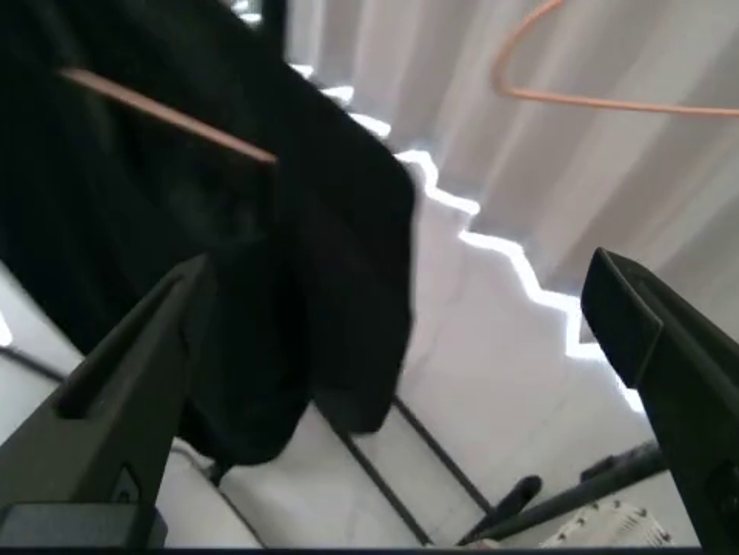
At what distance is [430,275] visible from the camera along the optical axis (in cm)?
130.3

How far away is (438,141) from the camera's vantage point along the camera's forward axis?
141.4cm

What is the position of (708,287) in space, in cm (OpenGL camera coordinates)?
(66.4, -1.9, -97.0)

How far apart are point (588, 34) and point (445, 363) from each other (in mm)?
741

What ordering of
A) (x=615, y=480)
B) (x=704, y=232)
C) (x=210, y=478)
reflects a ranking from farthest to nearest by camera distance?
(x=704, y=232), (x=210, y=478), (x=615, y=480)

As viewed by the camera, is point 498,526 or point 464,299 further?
point 464,299

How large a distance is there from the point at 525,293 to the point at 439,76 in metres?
0.611

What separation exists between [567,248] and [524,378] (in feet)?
1.079

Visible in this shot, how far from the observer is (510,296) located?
129.7cm

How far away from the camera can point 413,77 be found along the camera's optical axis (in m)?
1.324

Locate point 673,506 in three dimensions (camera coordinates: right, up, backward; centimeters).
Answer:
(65.5, -49.2, -106.6)

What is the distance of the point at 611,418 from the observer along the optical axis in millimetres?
1157

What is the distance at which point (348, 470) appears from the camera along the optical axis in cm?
100.4

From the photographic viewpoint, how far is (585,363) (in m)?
1.224

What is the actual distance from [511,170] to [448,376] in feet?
1.727

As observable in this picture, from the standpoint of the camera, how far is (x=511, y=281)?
132.1 cm

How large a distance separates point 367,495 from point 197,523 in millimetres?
381

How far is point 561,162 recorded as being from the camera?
44.57 inches

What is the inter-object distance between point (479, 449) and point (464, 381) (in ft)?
0.506

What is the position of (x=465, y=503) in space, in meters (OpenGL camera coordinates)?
(0.195, -0.454, -1.005)

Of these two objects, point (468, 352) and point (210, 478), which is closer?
point (210, 478)

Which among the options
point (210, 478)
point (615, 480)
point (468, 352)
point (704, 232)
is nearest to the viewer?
point (615, 480)

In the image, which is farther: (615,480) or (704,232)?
(704,232)
